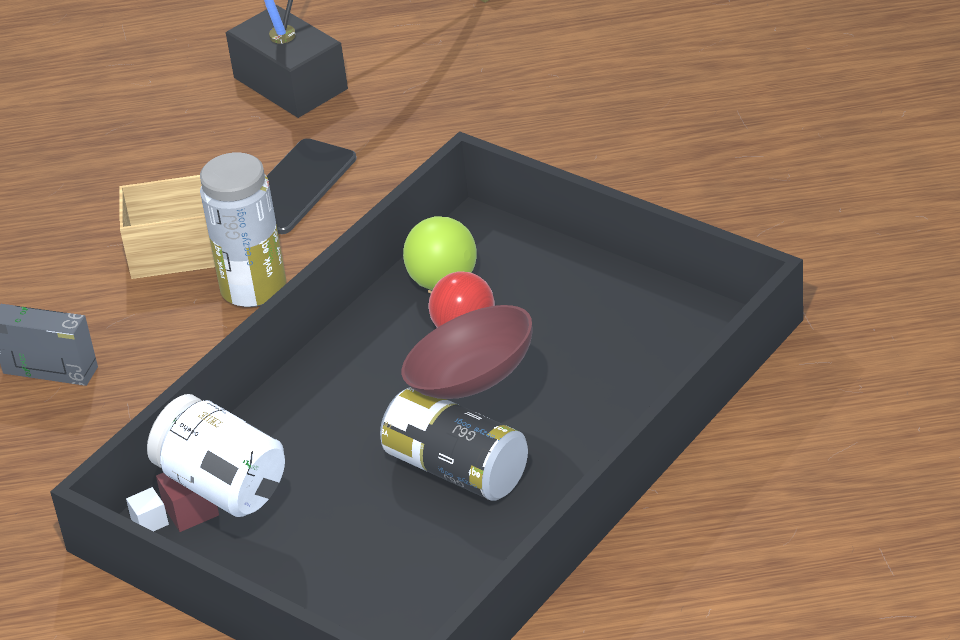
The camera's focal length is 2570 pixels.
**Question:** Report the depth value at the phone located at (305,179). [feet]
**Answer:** 8.7

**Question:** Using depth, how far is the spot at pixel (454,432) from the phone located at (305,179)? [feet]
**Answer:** 1.6

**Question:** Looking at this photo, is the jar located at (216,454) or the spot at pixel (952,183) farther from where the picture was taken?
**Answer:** spot at pixel (952,183)

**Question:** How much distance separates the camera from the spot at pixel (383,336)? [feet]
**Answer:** 8.1

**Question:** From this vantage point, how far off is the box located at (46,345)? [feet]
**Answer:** 8.0

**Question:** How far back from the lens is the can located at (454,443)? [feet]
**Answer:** 7.4

